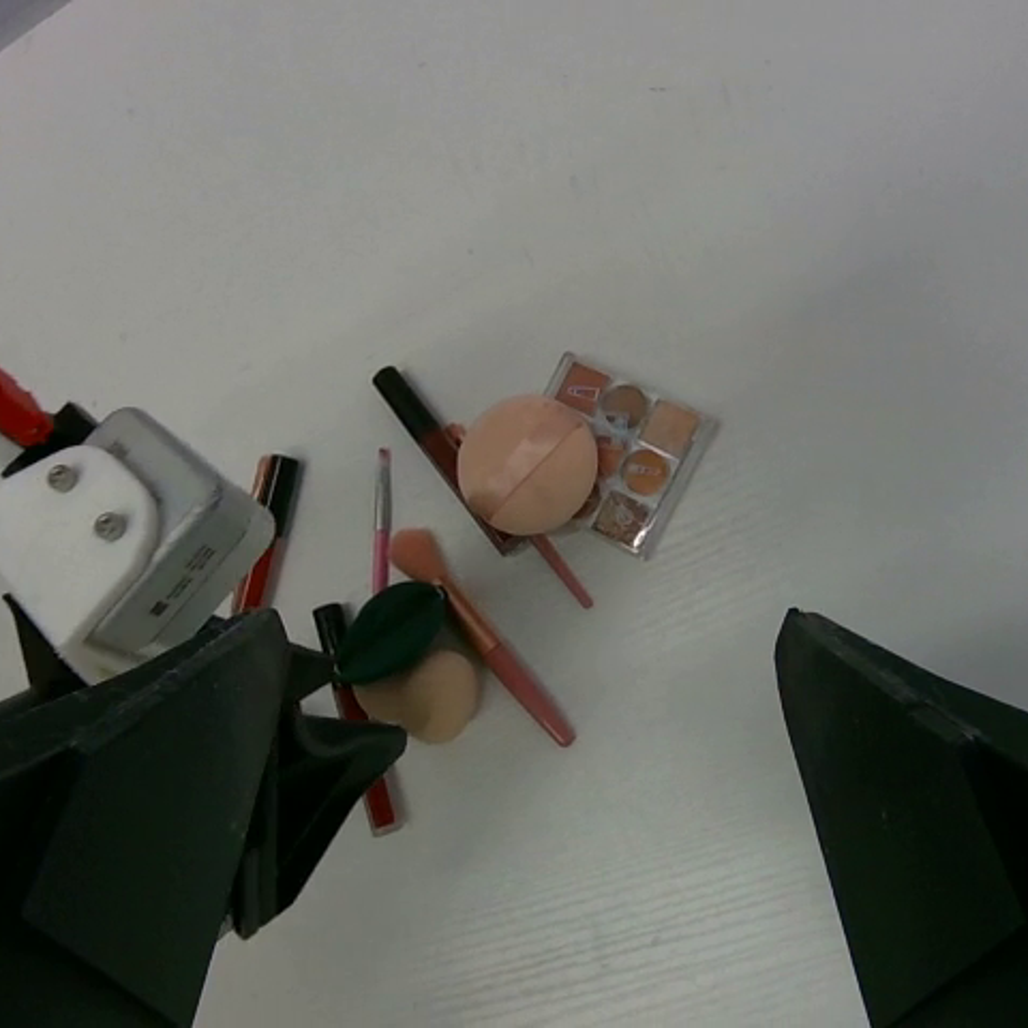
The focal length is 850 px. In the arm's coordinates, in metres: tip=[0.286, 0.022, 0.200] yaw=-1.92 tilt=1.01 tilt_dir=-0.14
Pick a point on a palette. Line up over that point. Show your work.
Palette: at (654, 437)
Going straight down, the gripper lands at: (690, 619)
Error right in the image ≈ -0.011 m
Error up in the image ≈ 0.075 m
Image right, in the arm's axes = (cos(yaw), sin(yaw)) = (cos(-1.92), sin(-1.92)) = (-0.342, -0.940)
Image up, in the arm's axes = (-sin(yaw), cos(yaw)) = (0.940, -0.342)
Move = error right × image right + error up × image up = -0.011 × (-0.342, -0.940) + 0.075 × (0.940, -0.342) = (0.074, -0.015) m
Goal = tip + move = (0.286, 0.022) + (0.074, -0.015) = (0.360, 0.007) m
Distance to move = √(0.074² + (-0.015)²) = 0.076 m
Lined up already (within 0.02 m)? 0.076 ≥ 0.02, so no
